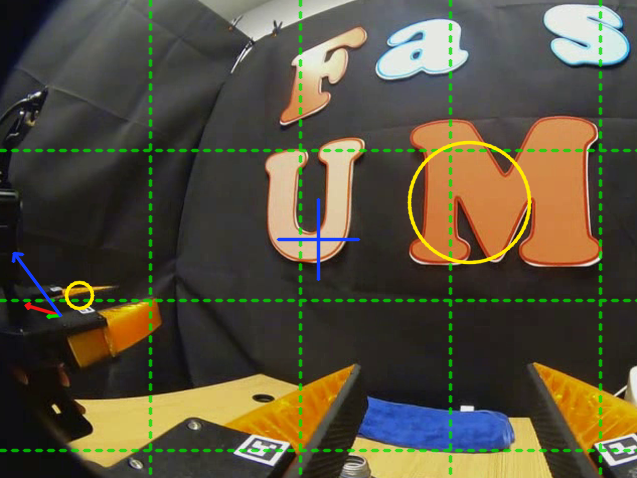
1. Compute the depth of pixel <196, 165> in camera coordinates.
Close to 897 millimeters.
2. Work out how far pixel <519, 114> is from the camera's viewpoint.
I'd estimate 430 millimeters.
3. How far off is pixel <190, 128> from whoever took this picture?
874 millimeters, roughly.
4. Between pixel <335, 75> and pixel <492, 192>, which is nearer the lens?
Pixel <492, 192> is closer.
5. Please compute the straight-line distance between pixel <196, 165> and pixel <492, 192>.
It's about 806 millimeters.
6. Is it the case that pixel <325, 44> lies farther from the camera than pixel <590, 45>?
yes
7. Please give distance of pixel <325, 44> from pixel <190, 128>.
About 470 millimeters, straight-line.
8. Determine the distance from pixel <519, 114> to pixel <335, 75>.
Estimated: 459 millimeters.
